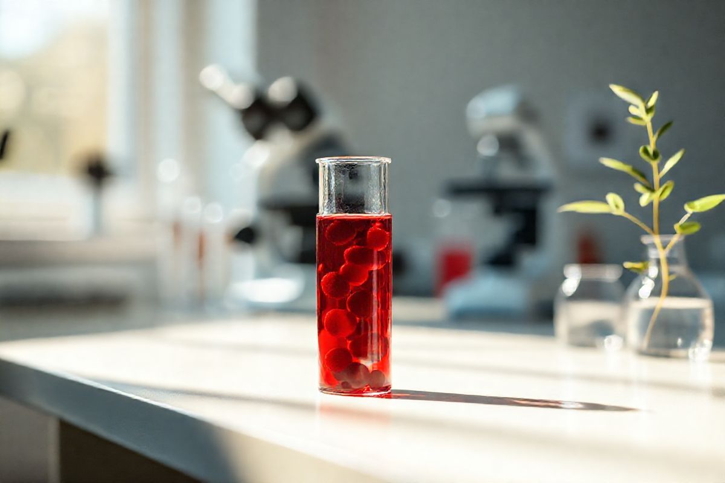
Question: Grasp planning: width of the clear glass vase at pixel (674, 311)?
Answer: approx. 0.066 m

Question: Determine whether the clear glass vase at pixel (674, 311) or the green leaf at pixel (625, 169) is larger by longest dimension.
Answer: the clear glass vase

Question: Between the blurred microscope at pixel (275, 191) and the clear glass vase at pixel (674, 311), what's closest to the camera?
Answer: the clear glass vase

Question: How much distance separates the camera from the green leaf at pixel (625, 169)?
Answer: approx. 0.896 m

